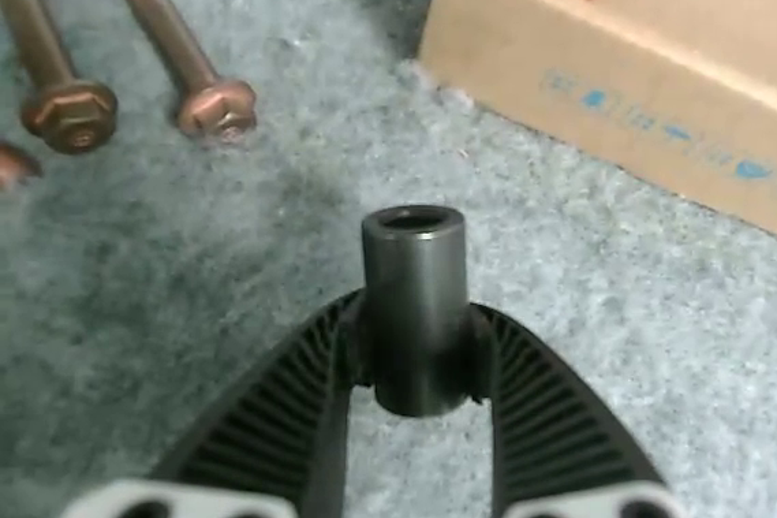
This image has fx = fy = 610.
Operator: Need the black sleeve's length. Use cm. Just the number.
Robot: 3.9
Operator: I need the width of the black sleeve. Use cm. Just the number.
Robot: 2.2
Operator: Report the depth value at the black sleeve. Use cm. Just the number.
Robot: 10.8
